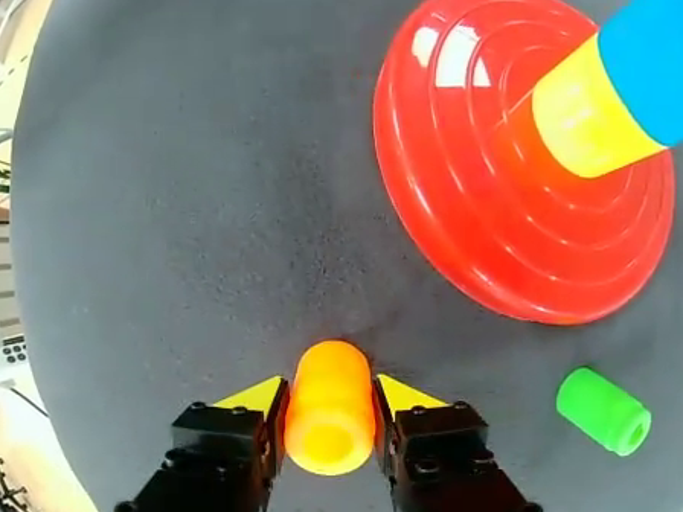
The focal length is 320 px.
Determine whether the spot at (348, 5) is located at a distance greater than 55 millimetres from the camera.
yep

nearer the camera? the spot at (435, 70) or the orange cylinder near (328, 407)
orange cylinder near (328, 407)

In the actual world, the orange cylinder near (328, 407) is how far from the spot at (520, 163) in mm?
103

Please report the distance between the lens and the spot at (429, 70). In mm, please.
103

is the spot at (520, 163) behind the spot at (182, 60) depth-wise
nope

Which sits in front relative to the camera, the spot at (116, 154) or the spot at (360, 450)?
spot at (360, 450)

